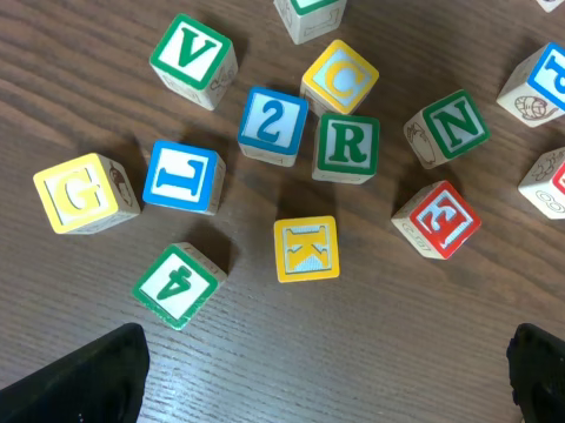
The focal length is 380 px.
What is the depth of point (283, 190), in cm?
21.6
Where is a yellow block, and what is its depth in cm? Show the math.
Pixel: (305, 235)
Edges: (276, 251), (337, 246)
Apparent size = sqrt((337 - 276)**2 + (251 - 246)**2) = 61 px
Real size ~ 2.9 cm
Depth = focal length * real size / apparent size = 380 * 2.9 / 61 = 18.1 cm
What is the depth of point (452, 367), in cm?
22.1
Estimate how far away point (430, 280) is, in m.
0.222
